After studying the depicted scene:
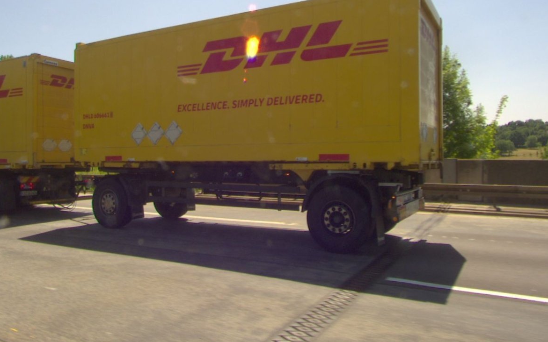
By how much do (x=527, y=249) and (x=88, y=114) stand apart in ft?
29.2

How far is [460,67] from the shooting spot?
65.1 ft

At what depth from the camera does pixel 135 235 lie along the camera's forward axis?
28.8ft

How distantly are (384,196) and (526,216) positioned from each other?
6.92 meters

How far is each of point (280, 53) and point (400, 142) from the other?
244 cm

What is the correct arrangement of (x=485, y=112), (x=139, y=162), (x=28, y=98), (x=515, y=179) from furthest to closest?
(x=485, y=112), (x=515, y=179), (x=28, y=98), (x=139, y=162)

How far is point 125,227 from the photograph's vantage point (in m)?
9.71

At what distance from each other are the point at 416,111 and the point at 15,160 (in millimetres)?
9597

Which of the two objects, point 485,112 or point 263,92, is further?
point 485,112

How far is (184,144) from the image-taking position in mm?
8698

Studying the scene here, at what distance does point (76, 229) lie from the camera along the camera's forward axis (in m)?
9.24

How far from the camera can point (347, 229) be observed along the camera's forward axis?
7.42m

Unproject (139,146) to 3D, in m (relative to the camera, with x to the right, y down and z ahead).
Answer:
(-2.78, -0.50, 9.23)

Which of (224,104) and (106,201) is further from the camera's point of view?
(106,201)

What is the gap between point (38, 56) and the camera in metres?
10.7

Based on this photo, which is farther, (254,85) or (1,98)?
(1,98)

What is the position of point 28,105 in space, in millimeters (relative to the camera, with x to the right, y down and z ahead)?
(-6046, -1558, 10778)

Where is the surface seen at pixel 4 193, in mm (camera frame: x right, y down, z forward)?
(-7051, 571, 11483)

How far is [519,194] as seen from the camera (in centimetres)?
1296

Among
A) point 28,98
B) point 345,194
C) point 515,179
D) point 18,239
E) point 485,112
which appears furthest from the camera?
point 485,112

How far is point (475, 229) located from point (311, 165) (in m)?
4.77

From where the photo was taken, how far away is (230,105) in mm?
8230

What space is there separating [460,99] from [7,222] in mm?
16002
